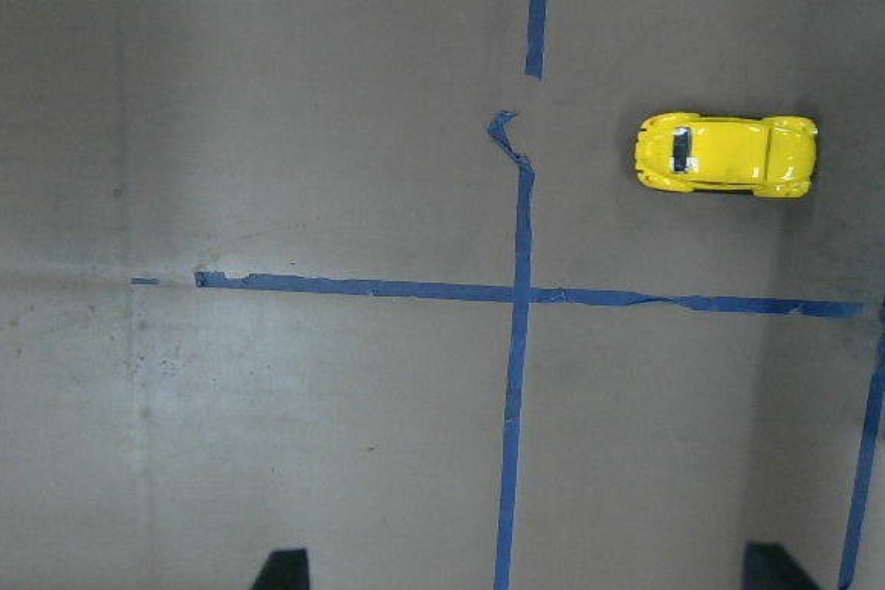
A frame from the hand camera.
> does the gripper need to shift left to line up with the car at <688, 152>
Nope
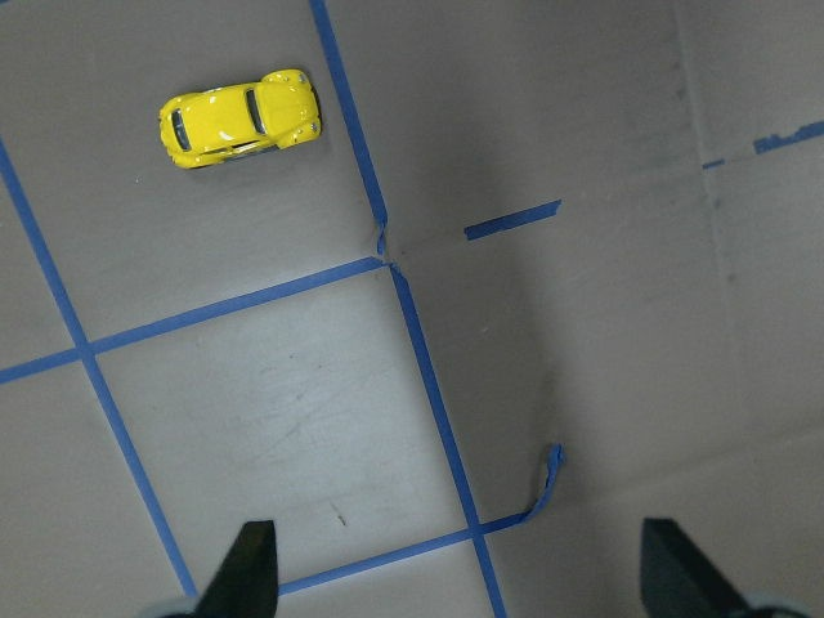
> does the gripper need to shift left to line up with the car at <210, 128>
Yep
